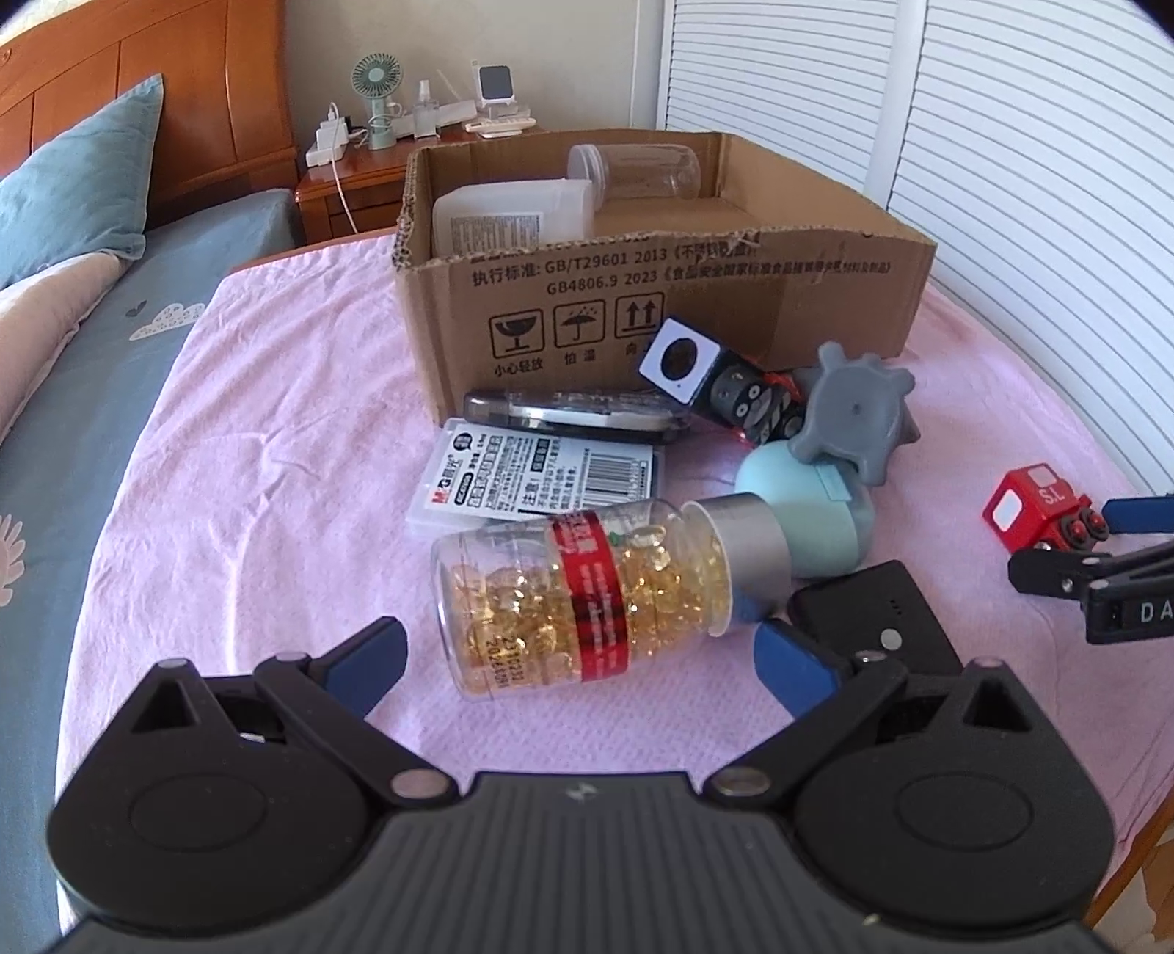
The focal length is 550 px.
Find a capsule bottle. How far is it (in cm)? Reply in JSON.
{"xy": [579, 595], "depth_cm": 12.7}
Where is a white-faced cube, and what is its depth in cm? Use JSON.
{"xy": [678, 360], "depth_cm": 20.2}
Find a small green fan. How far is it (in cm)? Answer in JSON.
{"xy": [378, 88], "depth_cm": 78.5}
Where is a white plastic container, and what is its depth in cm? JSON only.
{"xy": [507, 217], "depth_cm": 26.1}
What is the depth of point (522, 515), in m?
0.18
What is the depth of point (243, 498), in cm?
19.8
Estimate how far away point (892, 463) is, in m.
0.21
